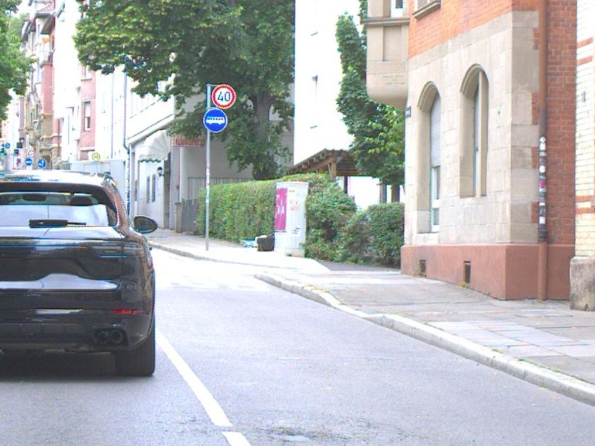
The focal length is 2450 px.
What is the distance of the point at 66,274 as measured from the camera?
18.5m

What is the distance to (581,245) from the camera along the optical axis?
115ft

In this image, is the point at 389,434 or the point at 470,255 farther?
the point at 470,255

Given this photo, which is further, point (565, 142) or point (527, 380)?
point (565, 142)

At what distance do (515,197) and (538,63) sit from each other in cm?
222

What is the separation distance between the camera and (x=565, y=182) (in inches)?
1382

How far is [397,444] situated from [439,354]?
31.6 ft

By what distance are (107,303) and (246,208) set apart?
181 ft

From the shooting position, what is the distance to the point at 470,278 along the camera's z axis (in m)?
39.4

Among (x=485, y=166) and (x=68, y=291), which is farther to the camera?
(x=485, y=166)

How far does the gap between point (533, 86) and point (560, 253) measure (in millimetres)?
2404

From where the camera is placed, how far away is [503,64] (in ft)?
123

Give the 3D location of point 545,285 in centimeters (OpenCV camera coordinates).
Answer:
(350, 88, 3507)

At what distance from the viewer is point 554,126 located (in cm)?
3516

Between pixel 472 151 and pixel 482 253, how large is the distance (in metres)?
2.30

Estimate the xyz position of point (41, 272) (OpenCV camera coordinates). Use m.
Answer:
(-1.93, 0.37, 18.45)

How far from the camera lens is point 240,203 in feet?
247

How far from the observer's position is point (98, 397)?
17799 millimetres

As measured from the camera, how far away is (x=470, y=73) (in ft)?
132

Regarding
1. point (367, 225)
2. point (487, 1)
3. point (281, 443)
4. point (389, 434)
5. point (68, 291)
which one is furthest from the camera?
point (367, 225)

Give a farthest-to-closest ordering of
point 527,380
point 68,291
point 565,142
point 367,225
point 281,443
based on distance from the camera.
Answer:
1. point 367,225
2. point 565,142
3. point 527,380
4. point 68,291
5. point 281,443

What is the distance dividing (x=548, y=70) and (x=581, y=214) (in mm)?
2094

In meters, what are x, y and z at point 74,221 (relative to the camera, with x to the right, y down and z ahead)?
(-1.69, -0.01, 18.55)
